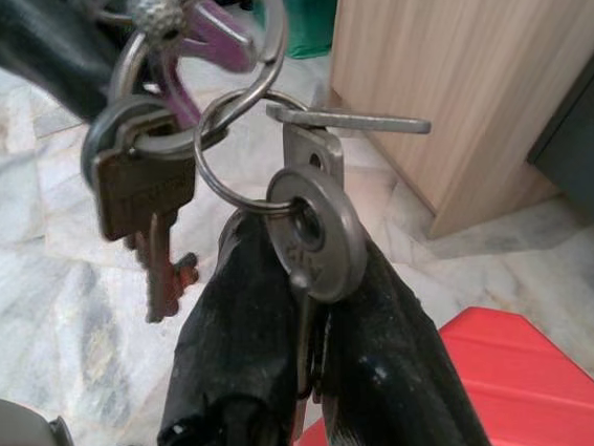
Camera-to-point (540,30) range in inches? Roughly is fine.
27 inches
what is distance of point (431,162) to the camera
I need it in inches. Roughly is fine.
38 inches
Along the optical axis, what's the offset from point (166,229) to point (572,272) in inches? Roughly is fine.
37 inches
